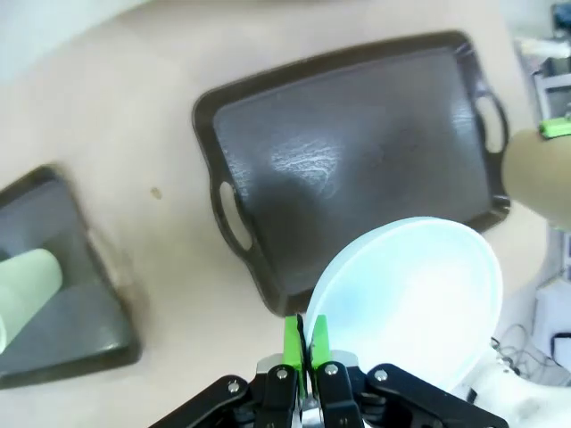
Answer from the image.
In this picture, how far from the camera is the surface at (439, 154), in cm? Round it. 40
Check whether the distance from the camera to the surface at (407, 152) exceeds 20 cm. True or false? True
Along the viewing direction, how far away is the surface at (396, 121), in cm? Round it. 38
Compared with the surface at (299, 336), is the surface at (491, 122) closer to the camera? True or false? False
